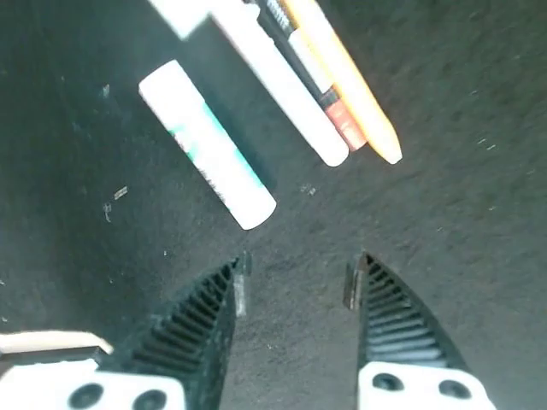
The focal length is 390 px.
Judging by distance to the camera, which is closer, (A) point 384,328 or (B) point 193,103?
(A) point 384,328

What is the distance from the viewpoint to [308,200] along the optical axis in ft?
0.73

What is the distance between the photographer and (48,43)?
0.18m

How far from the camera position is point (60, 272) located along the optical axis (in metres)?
0.23

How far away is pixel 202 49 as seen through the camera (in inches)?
7.50

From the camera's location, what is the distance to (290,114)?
20.0 centimetres

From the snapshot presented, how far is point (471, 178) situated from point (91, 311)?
0.24 meters

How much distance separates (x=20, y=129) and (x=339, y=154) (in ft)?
0.54

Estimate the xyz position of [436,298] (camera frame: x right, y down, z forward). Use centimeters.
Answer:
(10.6, 6.3, 24.9)

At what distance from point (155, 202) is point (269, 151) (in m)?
0.07

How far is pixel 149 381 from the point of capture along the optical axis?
7.5 cm

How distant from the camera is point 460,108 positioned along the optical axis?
209 millimetres

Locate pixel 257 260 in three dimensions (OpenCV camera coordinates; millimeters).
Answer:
(-8, 36, 231)

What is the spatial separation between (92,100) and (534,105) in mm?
234

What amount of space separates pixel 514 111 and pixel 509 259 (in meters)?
0.09

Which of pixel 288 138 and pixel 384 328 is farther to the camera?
pixel 288 138

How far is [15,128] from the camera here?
0.20m

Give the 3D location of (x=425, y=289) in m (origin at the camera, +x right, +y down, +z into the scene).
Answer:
(0.098, 0.057, 0.247)

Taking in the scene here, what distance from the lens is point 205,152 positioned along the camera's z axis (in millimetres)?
198

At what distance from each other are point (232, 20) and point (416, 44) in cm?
9.3

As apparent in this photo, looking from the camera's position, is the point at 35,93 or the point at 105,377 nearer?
the point at 105,377
